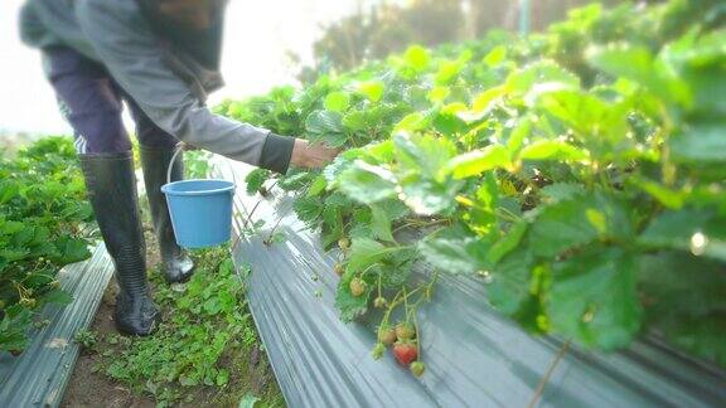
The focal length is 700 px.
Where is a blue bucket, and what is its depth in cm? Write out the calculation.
Location: (201, 212)
Opposite edges: (187, 180), (216, 244)
Size in the image = sqrt((216 - 187)**2 + (244 - 180)**2) = 70 px
True size ~ 14.5 cm
Distance from the camera = focal length * true size / size in the image = 700 * 14.5 / 70 = 145.0 cm
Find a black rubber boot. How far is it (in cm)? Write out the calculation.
Location: (121, 237)
Opposite edges: (105, 154), (143, 335)
Size in the image = sqrt((143 - 105)**2 + (335 - 154)**2) = 185 px
True size ~ 40.5 cm
Distance from the camera = focal length * true size / size in the image = 700 * 40.5 / 185 = 153.2 cm
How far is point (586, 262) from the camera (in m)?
0.69
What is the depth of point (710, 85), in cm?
60.8
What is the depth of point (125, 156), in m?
1.50
